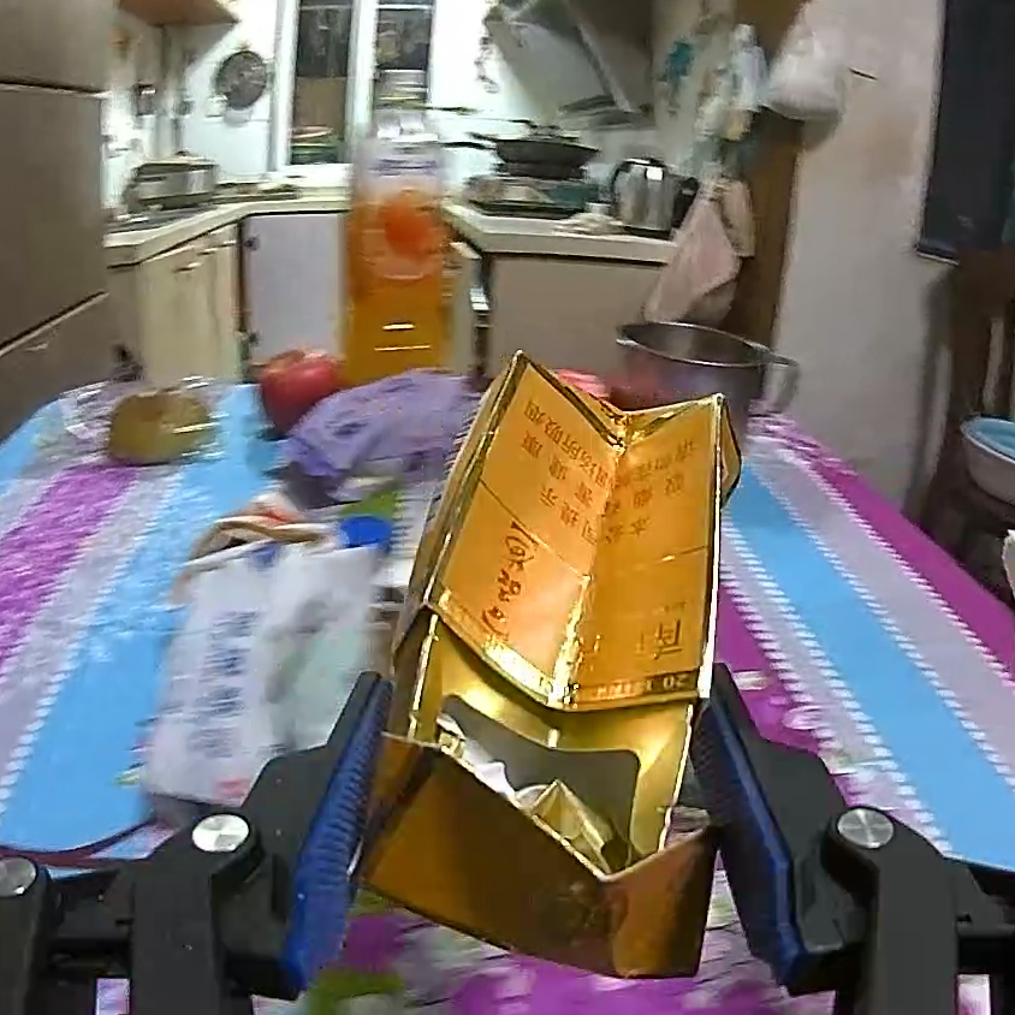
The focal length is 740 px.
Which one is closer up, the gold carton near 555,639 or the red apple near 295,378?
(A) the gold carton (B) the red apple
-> (A)
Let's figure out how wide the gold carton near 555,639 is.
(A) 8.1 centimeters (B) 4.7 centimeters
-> (B)
